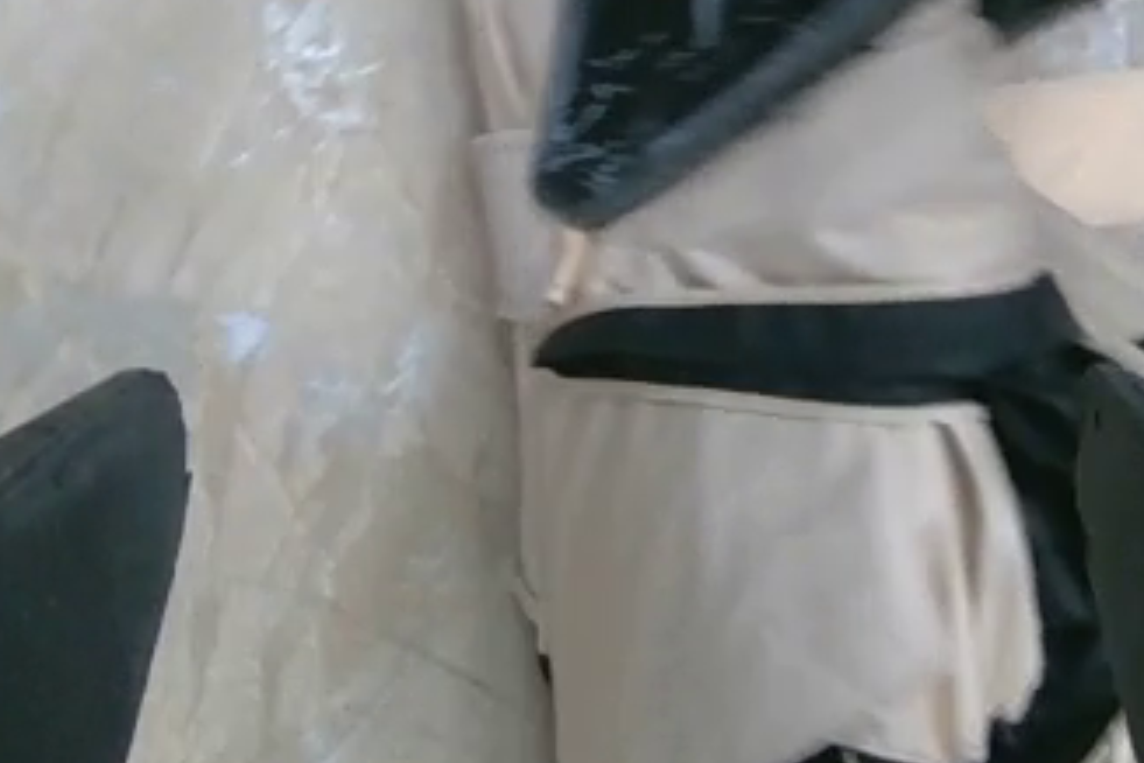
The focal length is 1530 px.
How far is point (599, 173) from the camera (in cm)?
21.7
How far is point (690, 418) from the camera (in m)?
0.213
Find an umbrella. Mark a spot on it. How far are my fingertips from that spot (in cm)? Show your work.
Where the fingertips would meet: at (629, 490), depth ≈ 14.8 cm
Umbrella: at (799, 341), depth ≈ 20.9 cm
Forward = object depth - fingertip depth = 20.9 - 14.8 = 6.1 cm
Right of the fingertips ≈ 2.3 cm
Down from the fingertips ≈ -1.0 cm
Total distance = √(forward² + right² + down²) = √(6.1² + 2.3² + (-1.0)²) = 6.6 cm
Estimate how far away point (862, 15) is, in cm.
19.3
